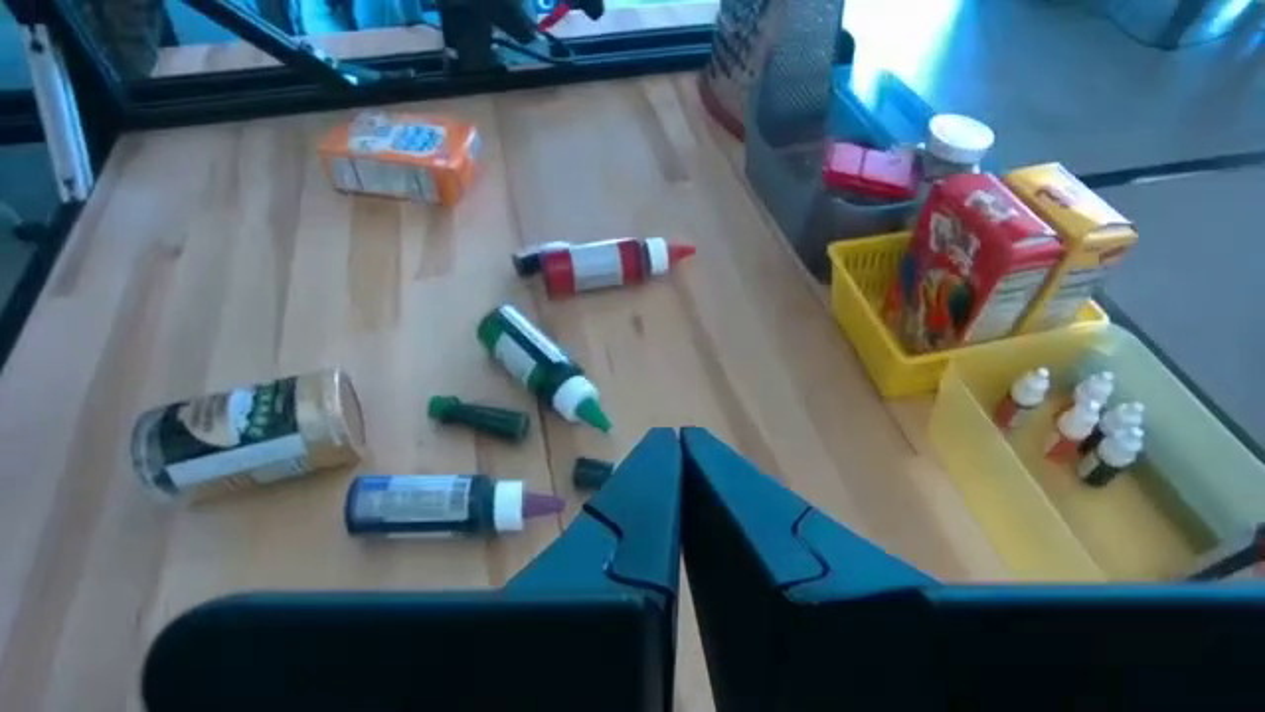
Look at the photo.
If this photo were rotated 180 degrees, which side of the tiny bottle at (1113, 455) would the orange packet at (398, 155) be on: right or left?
Right

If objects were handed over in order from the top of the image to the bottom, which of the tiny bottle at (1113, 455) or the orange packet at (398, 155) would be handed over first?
The orange packet

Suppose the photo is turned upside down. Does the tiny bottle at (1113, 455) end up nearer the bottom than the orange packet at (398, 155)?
No

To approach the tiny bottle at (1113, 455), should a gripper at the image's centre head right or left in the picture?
Right

